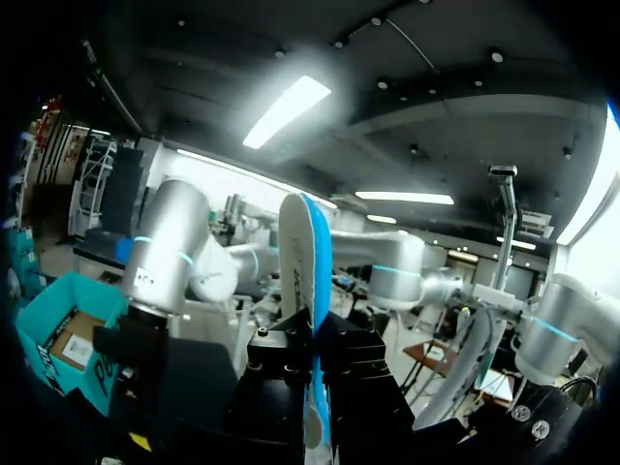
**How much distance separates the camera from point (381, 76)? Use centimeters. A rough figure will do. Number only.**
161

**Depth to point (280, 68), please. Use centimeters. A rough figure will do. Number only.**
184

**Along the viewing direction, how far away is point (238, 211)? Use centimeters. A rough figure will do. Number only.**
138

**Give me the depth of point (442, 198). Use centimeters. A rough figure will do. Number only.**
319

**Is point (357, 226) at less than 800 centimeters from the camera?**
yes

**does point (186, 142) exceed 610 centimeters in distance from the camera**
no

